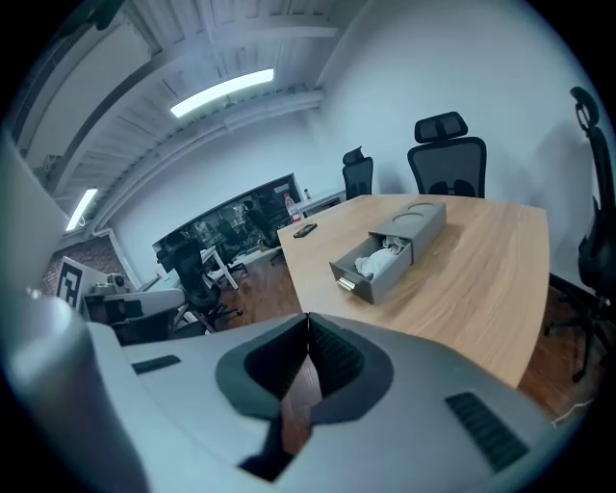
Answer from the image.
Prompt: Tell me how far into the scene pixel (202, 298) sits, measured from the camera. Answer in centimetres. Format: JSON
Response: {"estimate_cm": 116}

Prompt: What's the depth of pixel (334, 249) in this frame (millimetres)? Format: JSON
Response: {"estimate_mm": 480}

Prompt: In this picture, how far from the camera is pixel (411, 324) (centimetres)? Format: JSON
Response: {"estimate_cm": 17}

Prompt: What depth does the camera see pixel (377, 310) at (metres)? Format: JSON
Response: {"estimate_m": 0.22}

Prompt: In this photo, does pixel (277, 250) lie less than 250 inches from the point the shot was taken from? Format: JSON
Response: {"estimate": true}

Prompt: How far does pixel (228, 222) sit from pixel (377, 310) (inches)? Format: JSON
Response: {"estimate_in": 125}

